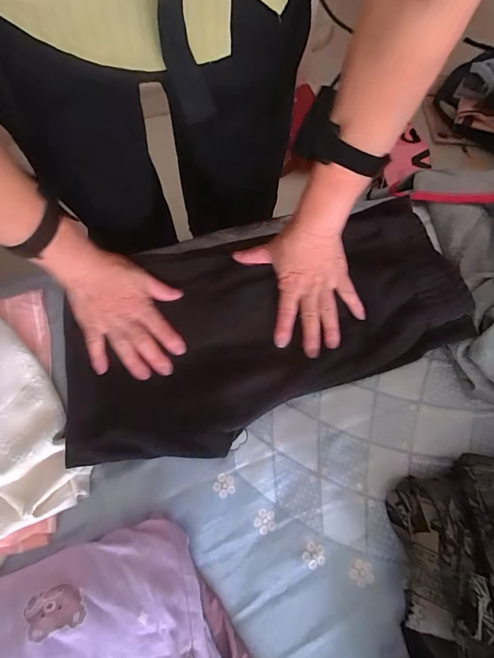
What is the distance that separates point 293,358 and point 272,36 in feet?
1.22

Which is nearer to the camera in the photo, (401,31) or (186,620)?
(401,31)

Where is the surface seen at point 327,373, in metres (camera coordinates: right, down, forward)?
(0.095, 0.052, 0.455)

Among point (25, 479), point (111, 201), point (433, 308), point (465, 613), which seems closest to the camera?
point (465, 613)

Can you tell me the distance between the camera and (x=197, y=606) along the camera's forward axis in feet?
1.14

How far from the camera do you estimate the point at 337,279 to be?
47.2 cm

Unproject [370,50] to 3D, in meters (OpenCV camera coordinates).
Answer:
(0.097, -0.219, 0.304)

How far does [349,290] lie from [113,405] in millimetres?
307

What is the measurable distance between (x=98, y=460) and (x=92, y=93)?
1.315ft

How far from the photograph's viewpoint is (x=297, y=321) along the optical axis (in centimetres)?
47.3

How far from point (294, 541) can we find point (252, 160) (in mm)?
471

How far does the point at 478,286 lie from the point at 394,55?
289 millimetres

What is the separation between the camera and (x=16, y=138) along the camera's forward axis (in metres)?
0.39

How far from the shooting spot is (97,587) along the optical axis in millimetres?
350

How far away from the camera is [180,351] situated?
46.3cm

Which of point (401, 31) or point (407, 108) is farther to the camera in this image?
point (407, 108)

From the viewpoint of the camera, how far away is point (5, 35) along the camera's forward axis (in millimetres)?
330

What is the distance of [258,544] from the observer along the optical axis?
0.40 meters

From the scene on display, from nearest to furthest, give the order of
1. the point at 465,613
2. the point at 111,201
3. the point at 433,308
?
the point at 465,613, the point at 433,308, the point at 111,201

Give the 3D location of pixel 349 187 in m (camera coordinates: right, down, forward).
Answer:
(0.104, -0.144, 0.396)

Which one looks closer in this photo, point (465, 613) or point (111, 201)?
point (465, 613)

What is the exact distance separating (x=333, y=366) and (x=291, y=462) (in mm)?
120

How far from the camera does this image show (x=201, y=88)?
0.40m
